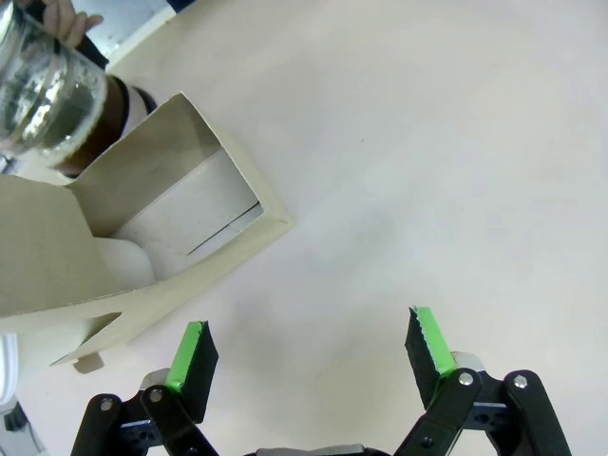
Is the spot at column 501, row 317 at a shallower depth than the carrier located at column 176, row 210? Yes
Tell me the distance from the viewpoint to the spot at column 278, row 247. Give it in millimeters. 246
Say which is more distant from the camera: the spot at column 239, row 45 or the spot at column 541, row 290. spot at column 239, row 45
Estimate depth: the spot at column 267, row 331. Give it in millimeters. 241
